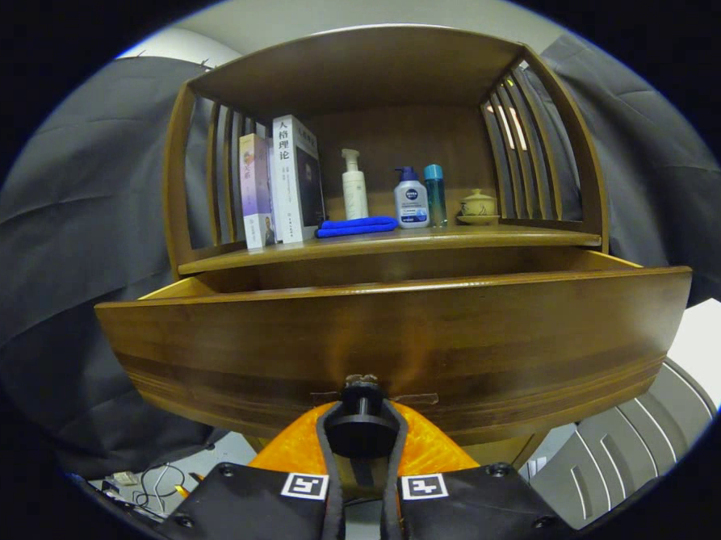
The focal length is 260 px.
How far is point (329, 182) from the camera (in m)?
0.541
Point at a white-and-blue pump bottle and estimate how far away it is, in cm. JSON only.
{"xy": [411, 198], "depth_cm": 44.3}
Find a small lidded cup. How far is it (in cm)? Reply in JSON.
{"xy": [477, 206], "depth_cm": 43.9}
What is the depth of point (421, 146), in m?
0.491
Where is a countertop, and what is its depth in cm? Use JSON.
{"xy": [492, 235], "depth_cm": 22.7}
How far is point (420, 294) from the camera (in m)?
0.118
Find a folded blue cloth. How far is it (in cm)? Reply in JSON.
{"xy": [356, 229], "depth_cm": 41.9}
